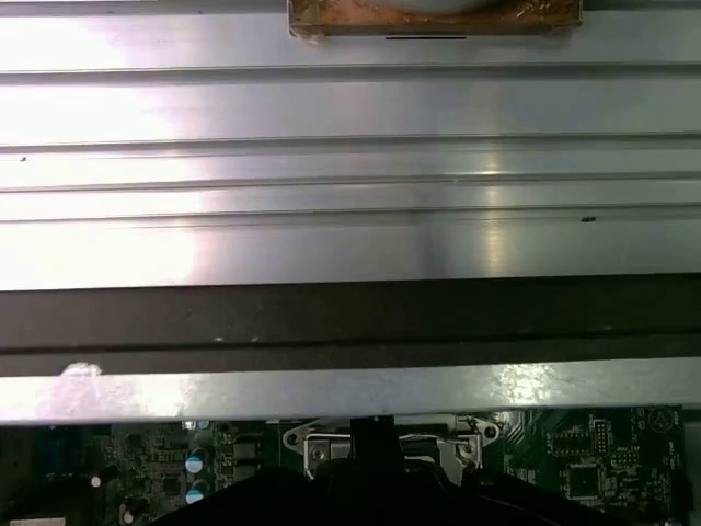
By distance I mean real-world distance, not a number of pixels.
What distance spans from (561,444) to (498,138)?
0.533 feet

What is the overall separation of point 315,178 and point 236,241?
5.7 centimetres

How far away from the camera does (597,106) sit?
0.790 ft

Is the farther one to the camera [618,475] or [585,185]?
[585,185]

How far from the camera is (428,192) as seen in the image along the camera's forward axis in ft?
0.80

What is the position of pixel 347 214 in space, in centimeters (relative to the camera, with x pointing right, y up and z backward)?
(0.0, 3.0, -24.7)

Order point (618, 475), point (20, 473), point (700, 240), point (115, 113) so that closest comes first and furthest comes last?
point (20, 473) < point (618, 475) < point (115, 113) < point (700, 240)

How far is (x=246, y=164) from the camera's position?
9.36 inches

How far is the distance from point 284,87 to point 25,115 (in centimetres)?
14.0

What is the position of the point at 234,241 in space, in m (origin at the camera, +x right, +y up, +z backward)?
(-0.064, 0.015, -0.244)

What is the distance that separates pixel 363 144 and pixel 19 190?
187 millimetres

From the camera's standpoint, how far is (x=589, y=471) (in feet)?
0.68

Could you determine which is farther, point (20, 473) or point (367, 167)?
point (367, 167)

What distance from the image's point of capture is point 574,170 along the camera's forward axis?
0.24m

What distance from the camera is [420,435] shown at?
20.2 cm

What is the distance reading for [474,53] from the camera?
239 millimetres

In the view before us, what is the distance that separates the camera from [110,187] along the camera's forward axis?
0.773ft

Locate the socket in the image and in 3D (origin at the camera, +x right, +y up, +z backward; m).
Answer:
(461,447), at (0.053, -0.084, -0.202)
